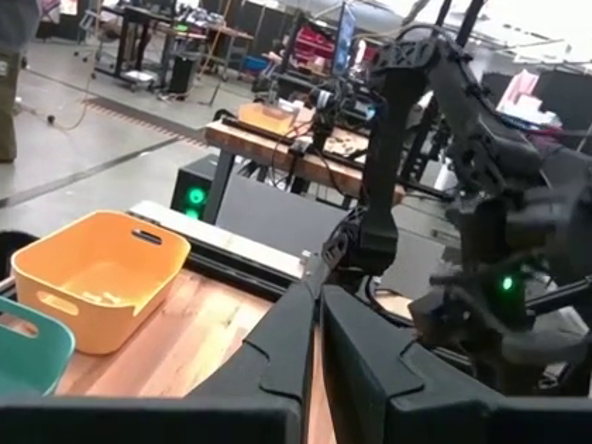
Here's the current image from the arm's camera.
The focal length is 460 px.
Q1. What distance is the point at <64, 93> from the camera at? No need to be exact. Answer in a sentence.
A1. Judging by eye, the point at <64, 93> is 4.6 m from the camera.

Q2. Along the camera's optical axis, how much farther is the point at <119, 9> than the point at <155, 368>? No need to be exact. Answer in a sentence.
A2. Measured from the camera, the point at <119, 9> sits behind the point at <155, 368> by 4.7 m.

Q3. The point at <230, 150> and the point at <81, 323>: which of them is farther from the lens? Answer in a sentence.
A3. Looking at the point at <230, 150> and the point at <81, 323>, the one further back is the point at <230, 150>.

Q4. Which one is more distant from the lens: the point at <155, 65> or the point at <360, 441>? Answer in a sentence.
A4. From the camera's viewpoint, the farther of the point at <155, 65> and the point at <360, 441> is the point at <155, 65>.

Q5. I need the actual distance from the point at <360, 441> to the point at <81, 323>, not the on-screen one. No need to be exact. Answer in a sentence.
A5. The distance separating the point at <360, 441> and the point at <81, 323> is roughly 0.5 m.

